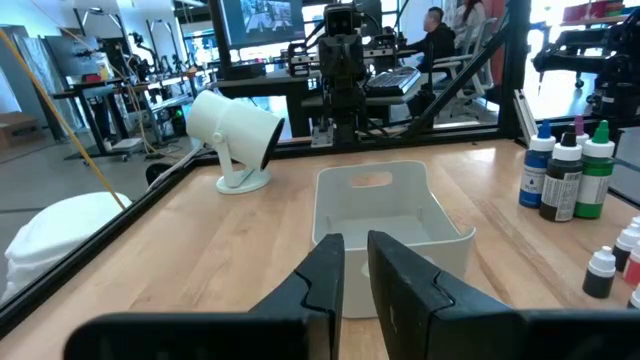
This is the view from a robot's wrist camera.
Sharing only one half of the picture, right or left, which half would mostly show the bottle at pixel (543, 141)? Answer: Right
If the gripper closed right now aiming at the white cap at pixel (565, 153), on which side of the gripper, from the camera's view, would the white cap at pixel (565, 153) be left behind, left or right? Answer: Right
